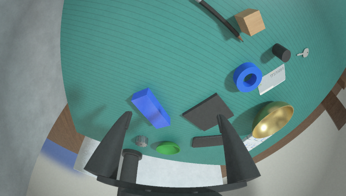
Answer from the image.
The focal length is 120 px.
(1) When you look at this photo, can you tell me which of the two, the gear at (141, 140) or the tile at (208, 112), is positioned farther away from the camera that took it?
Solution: The gear is farther.
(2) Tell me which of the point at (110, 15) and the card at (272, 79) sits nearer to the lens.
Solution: The point at (110, 15) sits closer.
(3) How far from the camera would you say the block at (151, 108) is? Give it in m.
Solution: The block at (151, 108) sits about 0.251 m away.
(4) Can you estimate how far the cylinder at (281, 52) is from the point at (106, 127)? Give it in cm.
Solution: That's roughly 48.5 cm.
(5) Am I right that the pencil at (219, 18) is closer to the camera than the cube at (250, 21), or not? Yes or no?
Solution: No
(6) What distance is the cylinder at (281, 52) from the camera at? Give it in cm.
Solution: About 15.2 cm.
